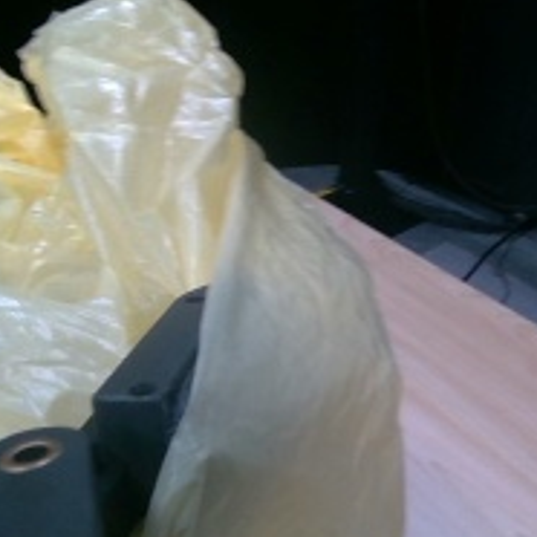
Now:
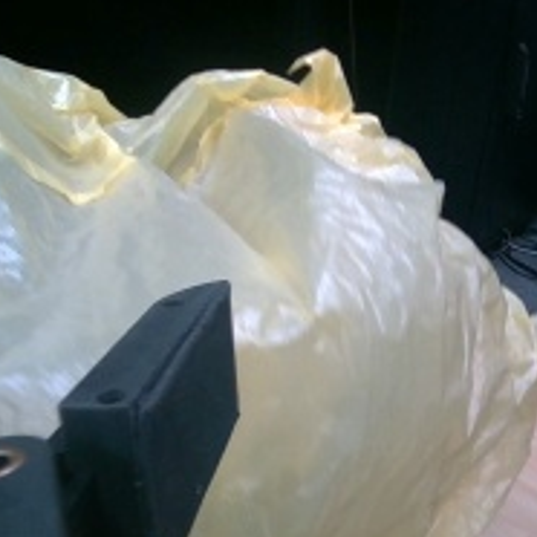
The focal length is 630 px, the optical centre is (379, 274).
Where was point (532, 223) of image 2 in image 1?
out of view
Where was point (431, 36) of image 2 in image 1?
out of view
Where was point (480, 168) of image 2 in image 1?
out of view
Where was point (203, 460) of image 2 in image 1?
on the gripper
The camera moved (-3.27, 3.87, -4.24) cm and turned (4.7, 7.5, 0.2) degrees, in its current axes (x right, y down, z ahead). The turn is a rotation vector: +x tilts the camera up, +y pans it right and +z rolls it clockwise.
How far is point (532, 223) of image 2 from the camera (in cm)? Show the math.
In image 1: out of view, so can't triangulate
Estimated depth ≈ 234.1 cm
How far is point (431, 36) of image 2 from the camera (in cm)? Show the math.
In image 1: out of view, so can't triangulate
Estimated depth ≈ 156.4 cm
